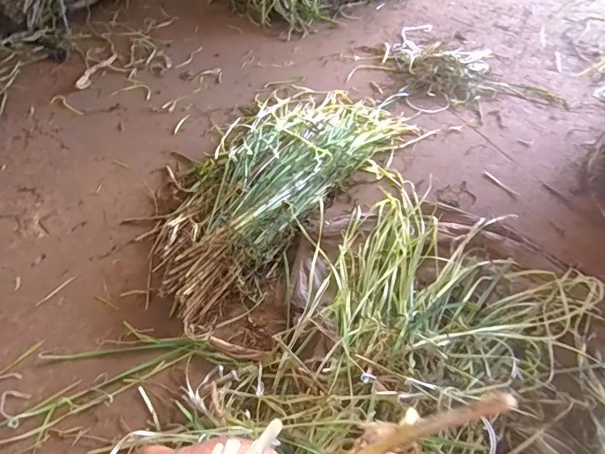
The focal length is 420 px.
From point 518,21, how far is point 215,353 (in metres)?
1.618

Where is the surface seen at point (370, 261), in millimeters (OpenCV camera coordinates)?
(143, 73, 911)

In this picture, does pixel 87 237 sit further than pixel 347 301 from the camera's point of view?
Yes

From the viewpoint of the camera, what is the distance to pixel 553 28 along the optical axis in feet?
5.139

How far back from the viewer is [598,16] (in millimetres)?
1626

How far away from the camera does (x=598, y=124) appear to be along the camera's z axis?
122.0 centimetres

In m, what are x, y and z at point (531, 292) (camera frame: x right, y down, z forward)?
(0.452, 0.128, 0.873)

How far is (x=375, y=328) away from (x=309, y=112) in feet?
2.449

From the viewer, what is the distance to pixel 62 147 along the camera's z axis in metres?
1.267

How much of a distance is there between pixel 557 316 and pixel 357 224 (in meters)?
0.422

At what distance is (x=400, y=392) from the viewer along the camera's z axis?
0.710m

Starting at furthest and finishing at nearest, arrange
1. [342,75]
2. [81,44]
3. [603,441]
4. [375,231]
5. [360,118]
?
[81,44]
[342,75]
[360,118]
[375,231]
[603,441]

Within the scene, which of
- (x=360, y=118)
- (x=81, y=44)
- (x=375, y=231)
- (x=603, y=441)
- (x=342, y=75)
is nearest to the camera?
(x=603, y=441)

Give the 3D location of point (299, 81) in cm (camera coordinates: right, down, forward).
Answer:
(-1.3, -49.2, 142.1)

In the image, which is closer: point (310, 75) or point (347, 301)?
point (347, 301)

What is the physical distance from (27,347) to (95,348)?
0.142 metres

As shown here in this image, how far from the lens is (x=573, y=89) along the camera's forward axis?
1323 mm

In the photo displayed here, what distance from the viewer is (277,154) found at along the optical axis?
1.052 m

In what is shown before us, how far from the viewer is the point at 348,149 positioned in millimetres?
1118

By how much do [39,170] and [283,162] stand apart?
2.421 feet

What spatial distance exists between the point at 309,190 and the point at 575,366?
2.029 feet

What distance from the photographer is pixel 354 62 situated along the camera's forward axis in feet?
4.862
